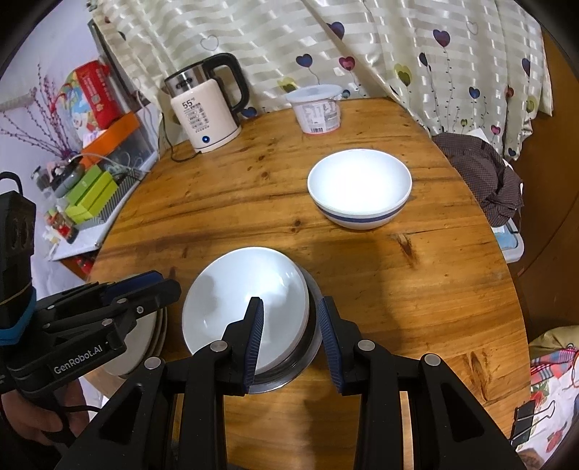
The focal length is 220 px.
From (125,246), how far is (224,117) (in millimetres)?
384

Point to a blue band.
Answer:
[361,220]

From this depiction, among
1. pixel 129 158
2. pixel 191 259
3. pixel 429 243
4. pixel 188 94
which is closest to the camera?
pixel 429 243

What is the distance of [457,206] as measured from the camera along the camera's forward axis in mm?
229

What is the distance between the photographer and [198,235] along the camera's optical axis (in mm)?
323

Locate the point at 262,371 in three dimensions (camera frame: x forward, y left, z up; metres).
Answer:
(0.135, 0.018, -0.087)

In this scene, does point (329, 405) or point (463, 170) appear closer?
point (329, 405)

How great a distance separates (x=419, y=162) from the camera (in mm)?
296

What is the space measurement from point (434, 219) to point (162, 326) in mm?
354

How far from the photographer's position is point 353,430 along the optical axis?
0.431ft

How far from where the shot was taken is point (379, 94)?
52.5 centimetres

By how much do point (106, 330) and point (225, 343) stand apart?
0.221 ft

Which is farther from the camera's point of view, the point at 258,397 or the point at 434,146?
the point at 434,146

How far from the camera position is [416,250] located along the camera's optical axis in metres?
0.216

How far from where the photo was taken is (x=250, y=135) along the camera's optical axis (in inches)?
19.98

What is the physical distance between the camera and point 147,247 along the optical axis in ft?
1.149

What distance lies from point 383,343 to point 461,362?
0.272 ft

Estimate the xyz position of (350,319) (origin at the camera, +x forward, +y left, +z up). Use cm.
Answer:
(19.5, -5.8, -6.9)
